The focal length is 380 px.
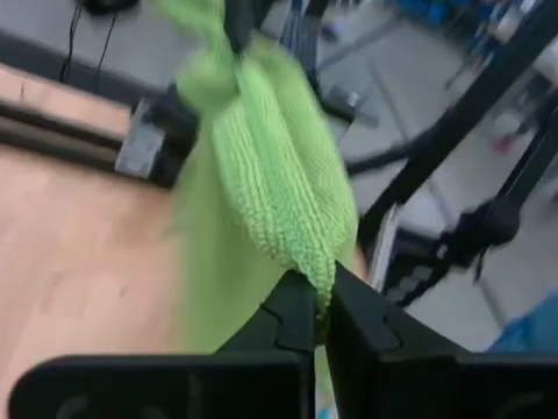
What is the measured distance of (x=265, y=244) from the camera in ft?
0.348

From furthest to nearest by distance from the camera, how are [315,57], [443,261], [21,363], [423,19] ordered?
[423,19] → [315,57] → [443,261] → [21,363]

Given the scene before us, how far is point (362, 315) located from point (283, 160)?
0.058 m

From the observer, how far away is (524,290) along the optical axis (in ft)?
8.238

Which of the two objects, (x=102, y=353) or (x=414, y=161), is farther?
(x=414, y=161)

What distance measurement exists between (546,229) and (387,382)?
4.013 meters

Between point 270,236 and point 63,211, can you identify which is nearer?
point 270,236

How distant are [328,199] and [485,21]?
5.597 m

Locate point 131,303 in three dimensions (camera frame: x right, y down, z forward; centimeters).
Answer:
(-17.4, 11.1, 44.5)

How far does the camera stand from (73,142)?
0.569 meters

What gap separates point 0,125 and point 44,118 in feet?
0.191

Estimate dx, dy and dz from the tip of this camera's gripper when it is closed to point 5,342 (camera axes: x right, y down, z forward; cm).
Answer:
(-27.7, 10.9, 25.3)

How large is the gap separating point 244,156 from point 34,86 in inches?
26.16

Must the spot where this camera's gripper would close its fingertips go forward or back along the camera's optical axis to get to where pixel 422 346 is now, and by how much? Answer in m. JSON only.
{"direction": "back", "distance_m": 0.050}

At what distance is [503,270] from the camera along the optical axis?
8.410 feet

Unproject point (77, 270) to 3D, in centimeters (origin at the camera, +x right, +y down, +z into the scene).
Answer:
(-23.8, 7.2, 44.3)

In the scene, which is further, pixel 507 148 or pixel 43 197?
pixel 507 148

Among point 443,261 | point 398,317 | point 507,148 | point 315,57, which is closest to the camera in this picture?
point 398,317

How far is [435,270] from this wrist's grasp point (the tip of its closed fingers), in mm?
763

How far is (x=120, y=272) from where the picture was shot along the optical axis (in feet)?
1.528

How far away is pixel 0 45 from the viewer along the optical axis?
6.209ft

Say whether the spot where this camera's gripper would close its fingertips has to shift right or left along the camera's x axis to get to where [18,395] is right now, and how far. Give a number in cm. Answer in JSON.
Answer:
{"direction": "left", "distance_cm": 3.6}

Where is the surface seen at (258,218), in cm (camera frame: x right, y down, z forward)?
(-0.6, 0.3, 10.9)

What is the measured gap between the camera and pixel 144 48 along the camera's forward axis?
237.7 centimetres

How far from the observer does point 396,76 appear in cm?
406.5

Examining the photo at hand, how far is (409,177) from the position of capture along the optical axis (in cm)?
60.9

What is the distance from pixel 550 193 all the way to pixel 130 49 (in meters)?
4.073
